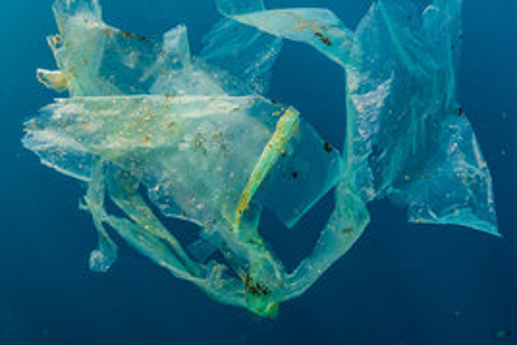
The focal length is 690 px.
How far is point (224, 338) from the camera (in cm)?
83.6
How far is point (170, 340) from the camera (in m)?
0.838
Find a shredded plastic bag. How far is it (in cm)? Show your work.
Location: (259, 141)
Edges: (31, 149), (463, 118)
Size in the image = √((463 - 31)² + (149 - 118)²) = 433 px
Actual size ≈ 42.0 cm
Distance = focal length × actual size / size in the image = 690 × 42.0 / 433 = 66.9 cm
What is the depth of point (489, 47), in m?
0.795
